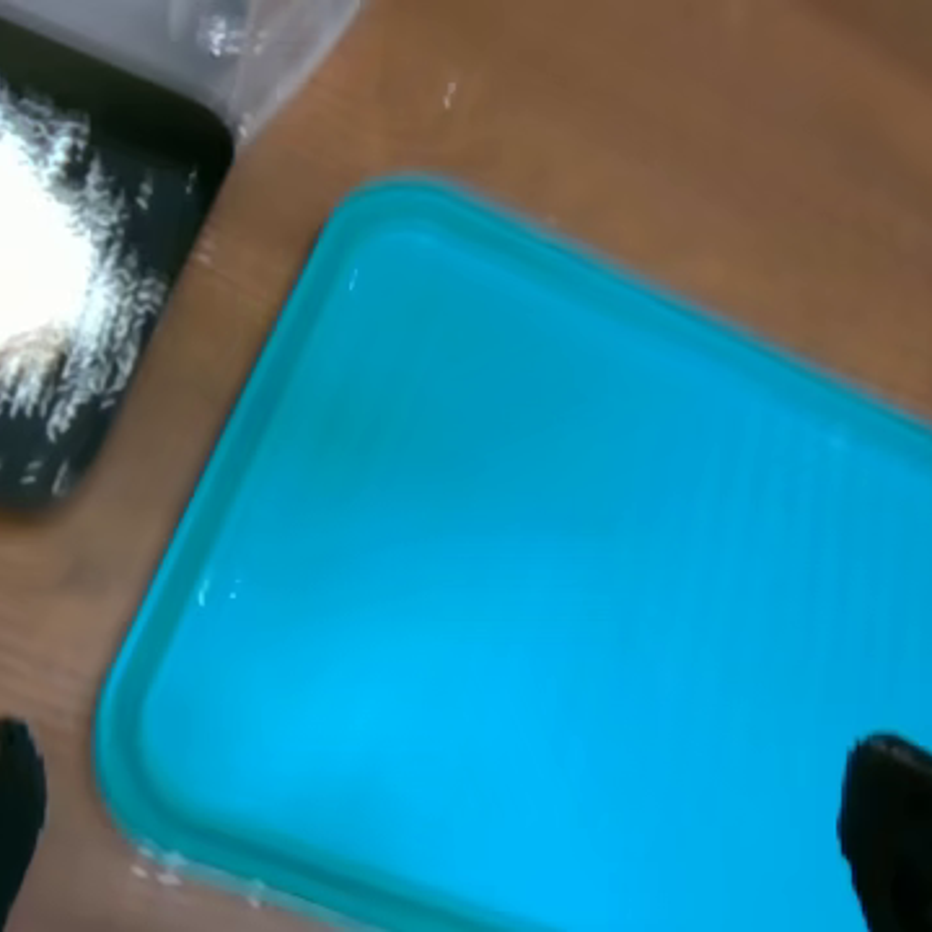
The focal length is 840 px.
The side offset from the fingertips to the tray near (3, 449) works out to one hundred sixty-four millimetres to the left.
Depth-wise, along the approach, the tray near (3, 449) lies in front of the fingers by two hundred twelve millimetres.
